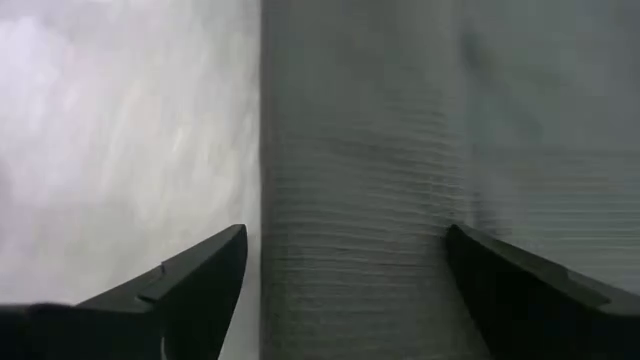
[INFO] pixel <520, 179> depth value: 13 centimeters
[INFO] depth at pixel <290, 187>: 12 centimeters
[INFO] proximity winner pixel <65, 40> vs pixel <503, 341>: pixel <503, 341>
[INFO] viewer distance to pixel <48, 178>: 11 centimeters
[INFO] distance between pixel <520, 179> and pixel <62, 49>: 19 centimeters
